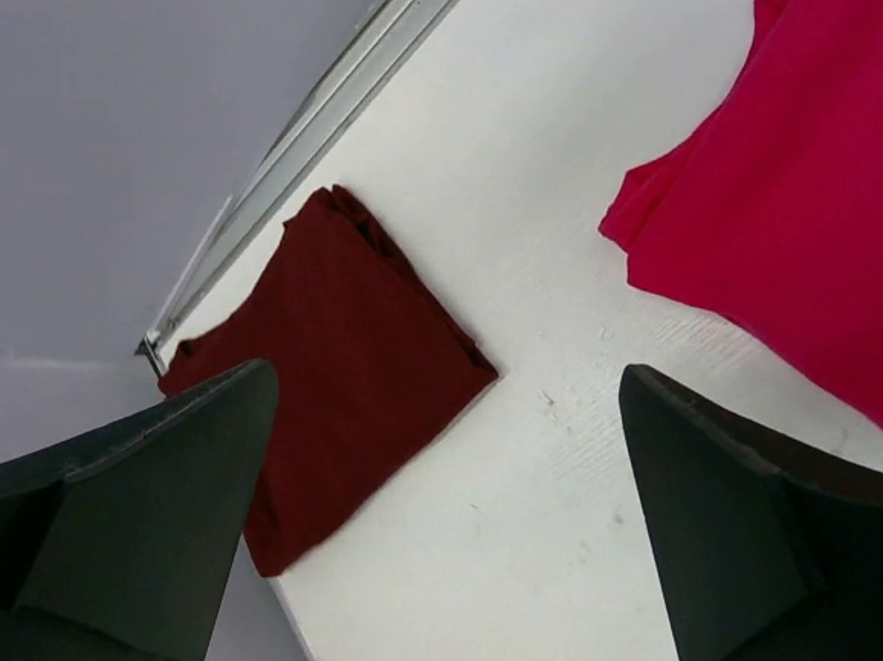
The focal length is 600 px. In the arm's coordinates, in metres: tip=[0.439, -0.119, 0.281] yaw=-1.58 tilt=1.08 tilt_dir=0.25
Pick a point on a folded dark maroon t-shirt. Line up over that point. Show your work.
Folded dark maroon t-shirt: pixel (338, 364)
Where the gripper would land: (635, 383)
Offset right in the picture ≈ -0.217 m
Offset up in the picture ≈ 0.014 m
Picture right, in the arm's axes = (cos(yaw), sin(yaw)) = (cos(-1.58), sin(-1.58)) = (-0.009, -1.000)
Picture up, in the arm's axes = (-sin(yaw), cos(yaw)) = (1.000, -0.009)
Move = offset right × picture right + offset up × picture up = -0.217 × (-0.009, -1.000) + 0.014 × (1.000, -0.009) = (0.016, 0.217) m
New position = tip + move = (0.439, -0.119) + (0.016, 0.217) = (0.455, 0.098) m
Distance to move = √(0.016² + 0.217²) = 0.218 m
Lined up before moving (within 0.02 m)? 0.218 ≥ 0.02, so no
